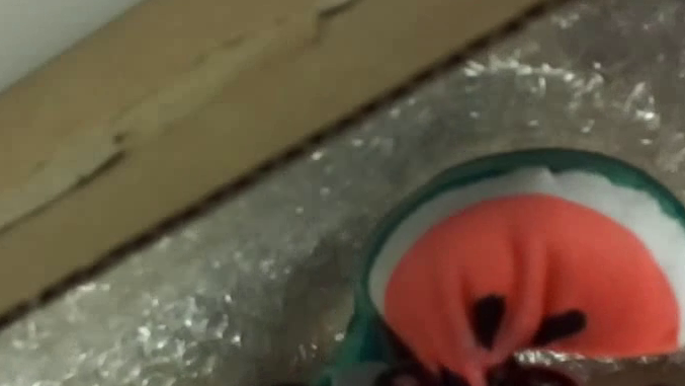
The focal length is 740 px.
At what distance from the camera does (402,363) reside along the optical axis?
0.134 metres

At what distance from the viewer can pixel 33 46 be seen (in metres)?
0.185

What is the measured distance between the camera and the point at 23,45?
18.4 centimetres

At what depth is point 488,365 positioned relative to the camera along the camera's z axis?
5.53 inches

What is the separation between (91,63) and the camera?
0.164 metres

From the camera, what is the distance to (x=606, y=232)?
0.476ft

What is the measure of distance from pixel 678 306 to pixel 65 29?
0.153 meters

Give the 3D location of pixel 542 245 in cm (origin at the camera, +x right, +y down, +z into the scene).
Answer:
(3.8, 1.0, 14.4)

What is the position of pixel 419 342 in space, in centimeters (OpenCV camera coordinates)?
(1.5, 2.9, 14.2)

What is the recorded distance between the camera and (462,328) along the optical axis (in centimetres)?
14.3

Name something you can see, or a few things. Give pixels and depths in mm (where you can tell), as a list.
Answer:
- brown box [75, 238]
- watermelon [540, 246]: 144 mm

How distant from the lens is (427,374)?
0.431ft
